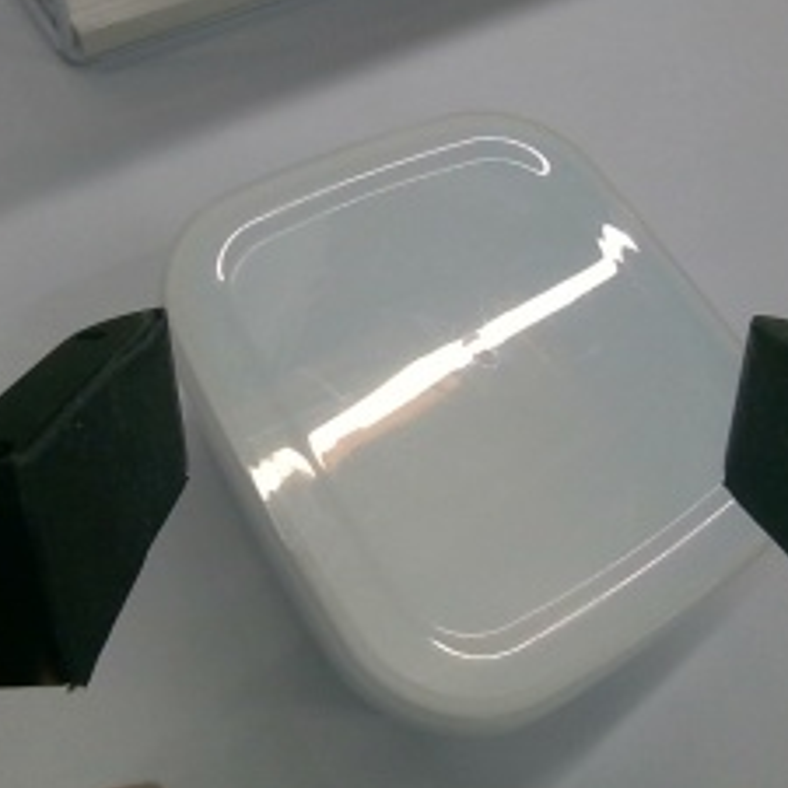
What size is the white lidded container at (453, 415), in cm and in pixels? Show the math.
Physical size: about 12.2 cm
Opposite edges: (340, 151), (621, 660)
Size in pixels = sqrt((621 - 340)^2 + (660 - 151)^2) = 581 px
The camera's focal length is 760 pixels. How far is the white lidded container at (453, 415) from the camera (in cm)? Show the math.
Distance from the camera = focal length * physical size / size in pixels = 760 * 12.2 / 581 = 16.0 cm
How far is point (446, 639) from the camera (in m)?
0.133
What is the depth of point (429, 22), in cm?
29.7
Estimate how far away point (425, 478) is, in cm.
14.5
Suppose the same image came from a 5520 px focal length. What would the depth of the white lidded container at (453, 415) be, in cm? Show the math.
Distance from the camera = focal length * physical size / size in pixels = 5520 * 12.2 / 581 = 115.9 cm
